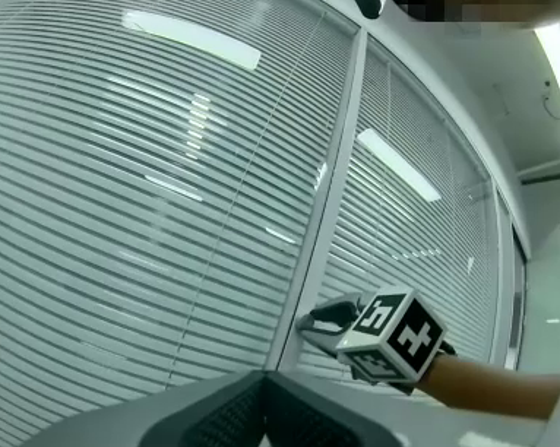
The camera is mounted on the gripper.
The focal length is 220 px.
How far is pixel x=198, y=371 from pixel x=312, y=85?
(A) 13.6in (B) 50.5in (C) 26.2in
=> C
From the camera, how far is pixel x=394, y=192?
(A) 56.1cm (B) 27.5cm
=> A
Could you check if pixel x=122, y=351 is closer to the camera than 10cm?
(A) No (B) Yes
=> A
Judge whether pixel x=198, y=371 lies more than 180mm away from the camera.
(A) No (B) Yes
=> B
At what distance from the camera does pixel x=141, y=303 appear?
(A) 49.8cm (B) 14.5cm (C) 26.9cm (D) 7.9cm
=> C
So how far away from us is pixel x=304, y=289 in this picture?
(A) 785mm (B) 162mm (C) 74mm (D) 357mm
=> D
